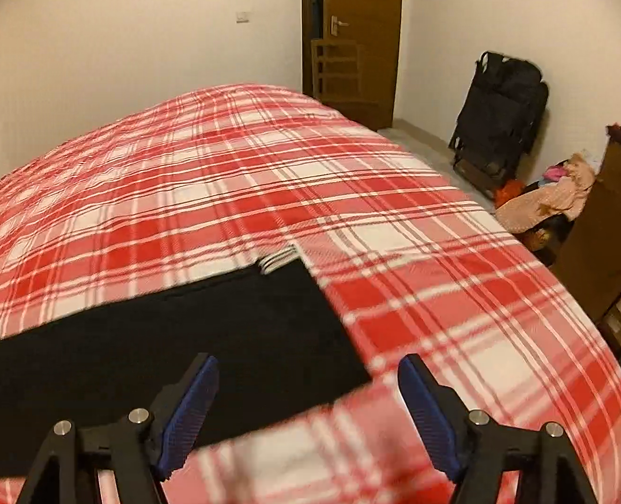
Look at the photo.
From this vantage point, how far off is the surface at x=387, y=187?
Around 356 millimeters.

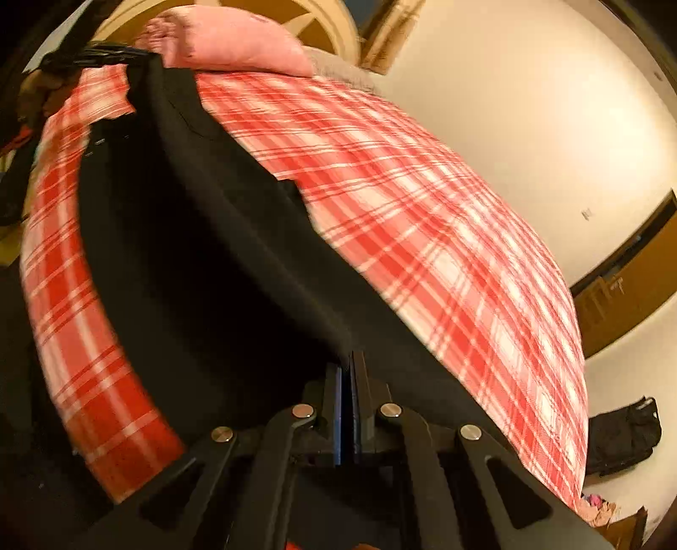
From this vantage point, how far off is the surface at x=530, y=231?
Around 1024 millimeters.

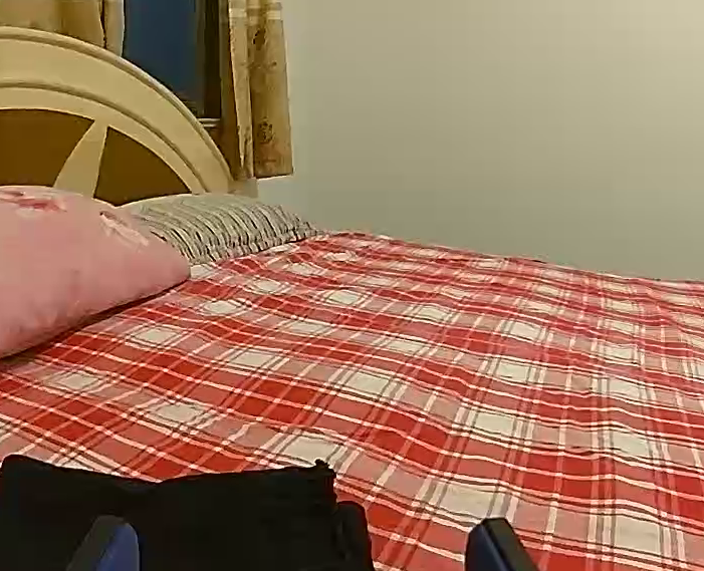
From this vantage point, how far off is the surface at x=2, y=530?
Around 373 millimeters.

